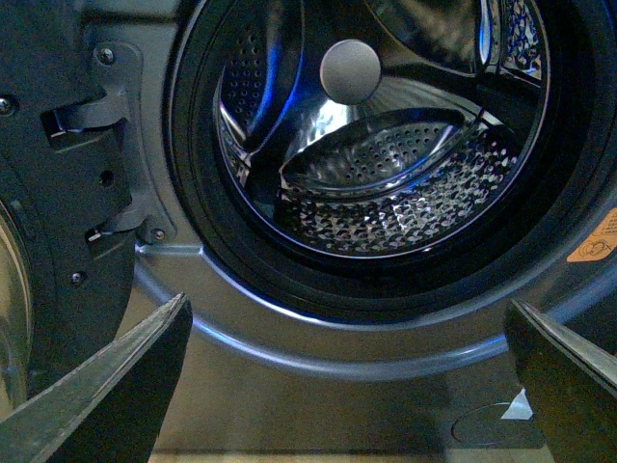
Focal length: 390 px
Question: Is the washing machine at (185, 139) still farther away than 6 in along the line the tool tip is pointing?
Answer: Yep

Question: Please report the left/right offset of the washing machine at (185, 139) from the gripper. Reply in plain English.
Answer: The off-center distance of the washing machine at (185, 139) from the gripper centerline is 4.1 in left.

